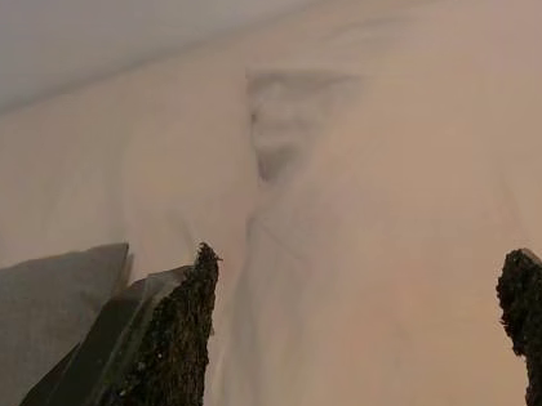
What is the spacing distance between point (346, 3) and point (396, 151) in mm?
627

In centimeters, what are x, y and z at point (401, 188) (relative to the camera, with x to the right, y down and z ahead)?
(7.3, -0.8, 28.8)

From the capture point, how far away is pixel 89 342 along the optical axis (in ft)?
0.240

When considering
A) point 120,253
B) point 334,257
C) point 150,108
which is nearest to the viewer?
point 334,257

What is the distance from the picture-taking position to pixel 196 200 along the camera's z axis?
1.897ft

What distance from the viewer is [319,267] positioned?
0.281 m

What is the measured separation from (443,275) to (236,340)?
0.441ft

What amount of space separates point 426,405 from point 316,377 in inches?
2.11

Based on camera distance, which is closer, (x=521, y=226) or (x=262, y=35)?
(x=521, y=226)

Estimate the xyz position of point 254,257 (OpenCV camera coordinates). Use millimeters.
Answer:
(-10, 35, 338)

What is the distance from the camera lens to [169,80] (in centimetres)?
84.7

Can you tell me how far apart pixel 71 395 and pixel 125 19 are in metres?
0.901

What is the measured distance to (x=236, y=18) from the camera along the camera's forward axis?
89.3 cm

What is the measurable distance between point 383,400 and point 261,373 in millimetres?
73

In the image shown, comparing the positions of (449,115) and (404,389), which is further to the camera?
(449,115)

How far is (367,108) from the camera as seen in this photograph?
1.145 ft

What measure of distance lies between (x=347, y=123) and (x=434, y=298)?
0.150 m

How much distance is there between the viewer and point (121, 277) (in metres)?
0.510

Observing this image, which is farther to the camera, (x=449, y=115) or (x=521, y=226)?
(x=449, y=115)

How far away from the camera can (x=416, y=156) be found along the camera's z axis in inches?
11.85

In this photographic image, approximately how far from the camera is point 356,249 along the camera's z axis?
27.4cm

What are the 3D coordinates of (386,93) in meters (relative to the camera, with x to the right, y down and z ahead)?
(0.078, -0.074, 0.353)

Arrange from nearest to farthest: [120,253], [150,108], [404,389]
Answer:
[404,389] < [120,253] < [150,108]
